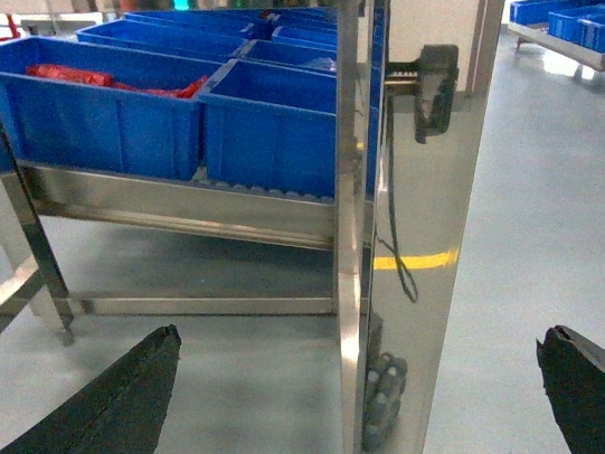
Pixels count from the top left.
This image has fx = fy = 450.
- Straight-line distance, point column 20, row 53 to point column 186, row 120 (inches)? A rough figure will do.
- 20 inches
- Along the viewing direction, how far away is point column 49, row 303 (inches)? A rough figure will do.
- 34 inches
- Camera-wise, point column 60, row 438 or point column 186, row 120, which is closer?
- point column 60, row 438
